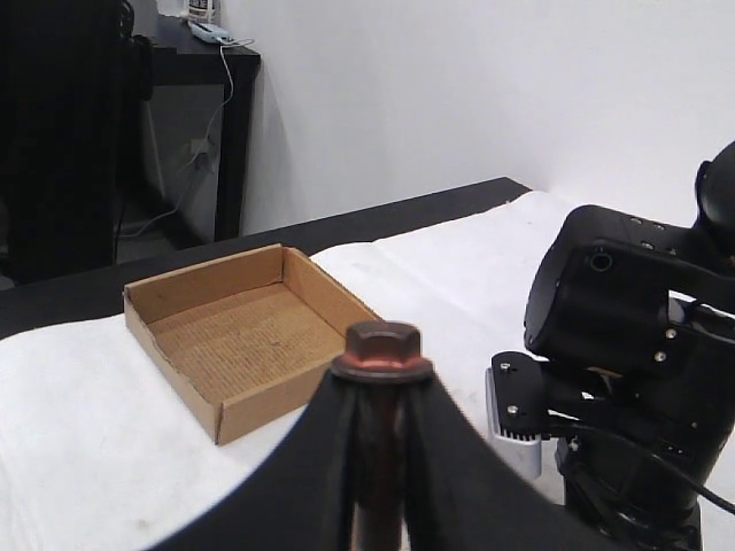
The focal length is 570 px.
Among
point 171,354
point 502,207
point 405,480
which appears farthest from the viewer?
point 502,207

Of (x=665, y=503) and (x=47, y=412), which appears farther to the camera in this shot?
(x=47, y=412)

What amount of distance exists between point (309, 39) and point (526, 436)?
1132 millimetres

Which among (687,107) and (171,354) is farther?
(687,107)

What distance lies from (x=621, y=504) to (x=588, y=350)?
8.3 cm

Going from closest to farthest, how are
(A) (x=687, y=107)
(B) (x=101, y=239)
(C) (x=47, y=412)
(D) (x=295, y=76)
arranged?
(C) (x=47, y=412) → (A) (x=687, y=107) → (B) (x=101, y=239) → (D) (x=295, y=76)

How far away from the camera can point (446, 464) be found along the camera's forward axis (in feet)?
0.261

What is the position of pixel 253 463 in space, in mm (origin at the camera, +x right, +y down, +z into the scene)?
(-76, 141, 378)

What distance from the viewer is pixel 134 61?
3.956 ft

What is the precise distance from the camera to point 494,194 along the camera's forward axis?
33.98 inches

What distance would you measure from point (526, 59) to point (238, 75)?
31.66 inches

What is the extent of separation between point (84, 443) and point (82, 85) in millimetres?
661

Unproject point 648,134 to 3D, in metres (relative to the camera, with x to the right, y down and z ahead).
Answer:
(0.361, -0.150, 0.738)

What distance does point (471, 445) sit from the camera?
0.278 ft

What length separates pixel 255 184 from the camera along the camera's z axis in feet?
5.149

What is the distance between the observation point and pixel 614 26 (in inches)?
29.14

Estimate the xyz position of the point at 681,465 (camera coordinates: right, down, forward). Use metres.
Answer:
(0.149, 0.102, 0.273)

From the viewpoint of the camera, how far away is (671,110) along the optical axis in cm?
71.0

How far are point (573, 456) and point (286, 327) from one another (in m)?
0.270

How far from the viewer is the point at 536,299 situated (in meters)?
0.296

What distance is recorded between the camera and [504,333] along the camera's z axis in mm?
555

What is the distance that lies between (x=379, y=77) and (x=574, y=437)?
90.8 centimetres

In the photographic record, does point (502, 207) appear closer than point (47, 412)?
No
